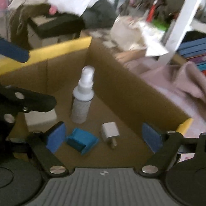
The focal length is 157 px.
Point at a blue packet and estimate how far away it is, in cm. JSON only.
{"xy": [82, 140], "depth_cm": 24.2}
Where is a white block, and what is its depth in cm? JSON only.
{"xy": [41, 118], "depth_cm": 23.3}
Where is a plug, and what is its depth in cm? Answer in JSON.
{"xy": [109, 133], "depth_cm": 26.1}
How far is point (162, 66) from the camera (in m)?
0.43
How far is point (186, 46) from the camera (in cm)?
51.9
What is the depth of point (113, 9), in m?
0.60
